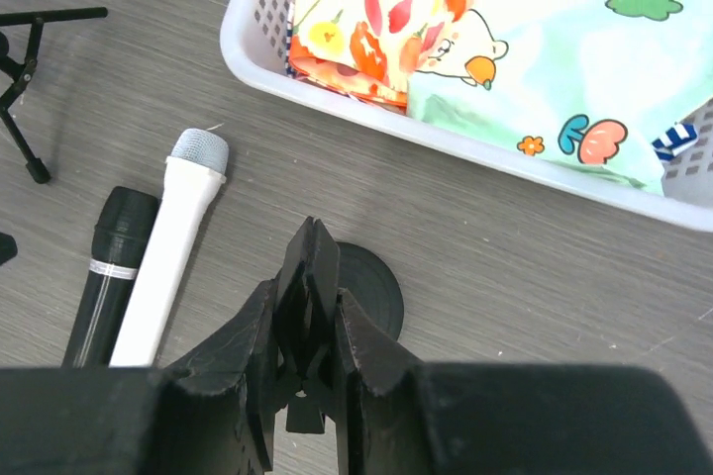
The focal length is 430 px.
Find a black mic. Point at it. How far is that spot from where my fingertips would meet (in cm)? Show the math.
Where the fingertips would meet: pixel (305, 294), depth ≈ 14.9 cm
Black mic: pixel (132, 207), depth ≈ 34.0 cm
Ahead = object depth - fingertip depth = 34.0 - 14.9 = 19.1 cm
Right of the fingertips ≈ -14.2 cm
Down from the fingertips ≈ -4.6 cm
Distance = √(ahead² + right² + down²) = √(19.1² + (-14.2)² + (-4.6)²) = 24.2 cm
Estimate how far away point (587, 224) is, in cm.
34.5
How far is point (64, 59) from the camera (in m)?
0.401
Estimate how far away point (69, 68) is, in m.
0.400
